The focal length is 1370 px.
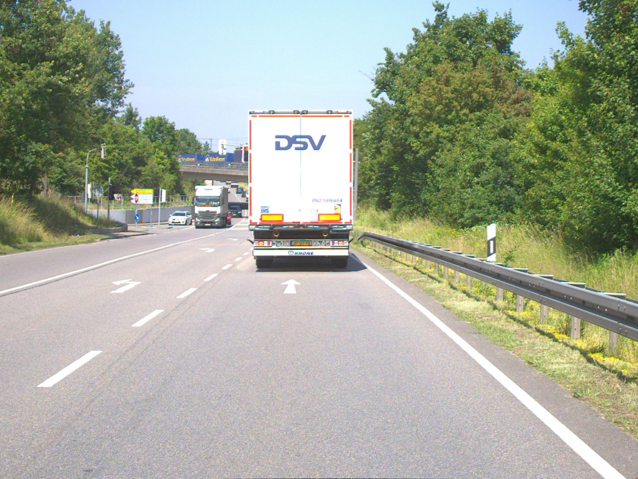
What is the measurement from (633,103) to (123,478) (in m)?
20.5

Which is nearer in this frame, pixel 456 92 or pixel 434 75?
pixel 456 92

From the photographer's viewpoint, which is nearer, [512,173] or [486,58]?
[512,173]

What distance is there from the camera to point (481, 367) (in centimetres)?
1314

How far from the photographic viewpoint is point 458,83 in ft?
227

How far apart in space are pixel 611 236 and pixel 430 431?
65.8 ft

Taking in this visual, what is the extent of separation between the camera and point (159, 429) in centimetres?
944

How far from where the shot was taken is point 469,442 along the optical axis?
29.4ft

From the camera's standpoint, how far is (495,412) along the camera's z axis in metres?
10.4

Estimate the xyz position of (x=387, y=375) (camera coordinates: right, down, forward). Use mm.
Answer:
(640, 1249, 12691)

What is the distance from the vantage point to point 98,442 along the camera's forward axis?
897cm

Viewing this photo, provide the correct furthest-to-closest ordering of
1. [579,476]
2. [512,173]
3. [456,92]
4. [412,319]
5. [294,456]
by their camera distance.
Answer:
[456,92], [512,173], [412,319], [294,456], [579,476]

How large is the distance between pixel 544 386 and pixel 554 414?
1.57 meters

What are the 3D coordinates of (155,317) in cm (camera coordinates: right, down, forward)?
(-226, 107, 1892)

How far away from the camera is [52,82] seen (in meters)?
68.2

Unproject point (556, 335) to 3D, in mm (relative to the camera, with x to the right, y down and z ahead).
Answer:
(2765, 1107, 15907)

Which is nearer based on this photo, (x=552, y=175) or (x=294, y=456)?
(x=294, y=456)

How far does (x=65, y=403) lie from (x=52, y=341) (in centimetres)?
479

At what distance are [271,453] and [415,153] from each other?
6845cm

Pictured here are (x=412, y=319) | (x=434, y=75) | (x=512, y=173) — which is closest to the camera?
(x=412, y=319)

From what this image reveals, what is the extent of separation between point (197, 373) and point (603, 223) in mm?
17657

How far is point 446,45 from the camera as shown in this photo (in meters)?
76.8

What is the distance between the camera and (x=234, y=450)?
8577 millimetres
